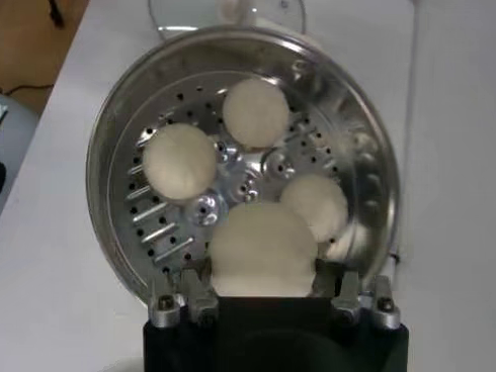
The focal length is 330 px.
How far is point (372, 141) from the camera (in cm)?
33.8
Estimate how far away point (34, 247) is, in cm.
43.8
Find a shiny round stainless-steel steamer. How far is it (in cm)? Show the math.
Pixel: (154, 230)
Edges: (88, 168), (392, 152)
Size in the image = √((392 − 88)² + (168 − 152)²) = 304 px
Actual size ≈ 28.7 cm
Distance = focal length × actual size ÷ size in the image = 330 × 28.7 ÷ 304 = 31.2 cm
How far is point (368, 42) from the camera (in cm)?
65.1
